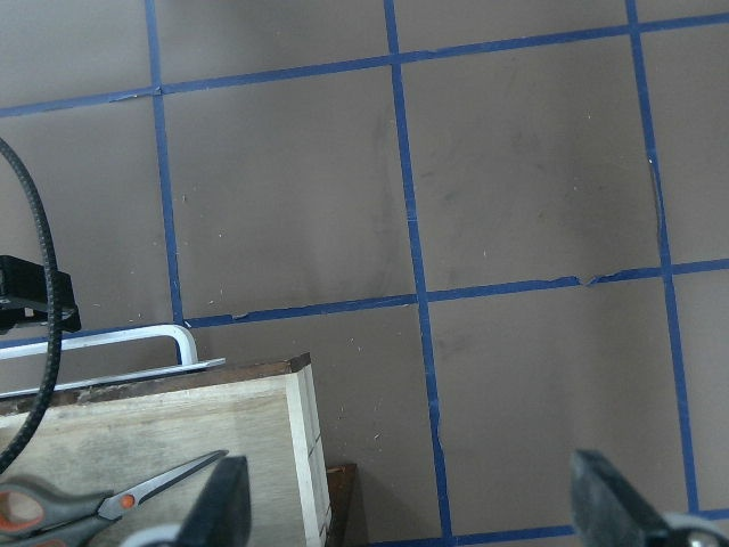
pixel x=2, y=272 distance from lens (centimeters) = 31.2
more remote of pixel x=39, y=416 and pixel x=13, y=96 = pixel x=13, y=96
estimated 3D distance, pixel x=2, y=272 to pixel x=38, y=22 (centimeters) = 37.0
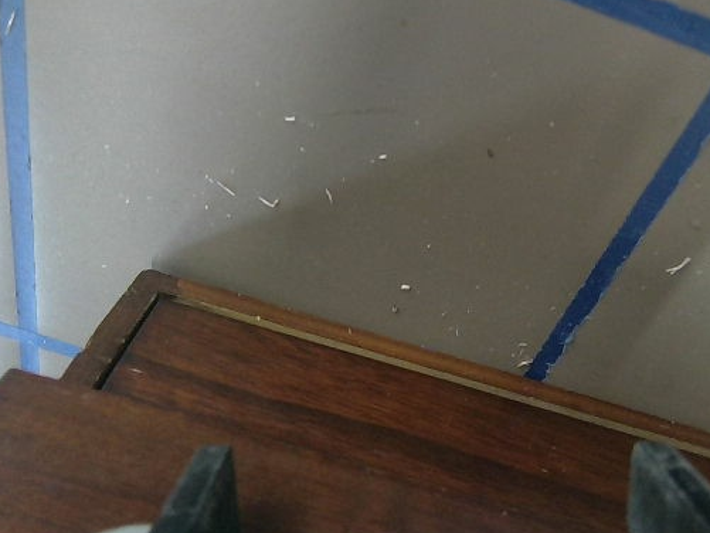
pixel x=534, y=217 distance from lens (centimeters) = 25.2
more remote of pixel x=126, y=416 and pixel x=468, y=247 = pixel x=468, y=247
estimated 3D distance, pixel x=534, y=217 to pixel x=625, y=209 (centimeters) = 3.3
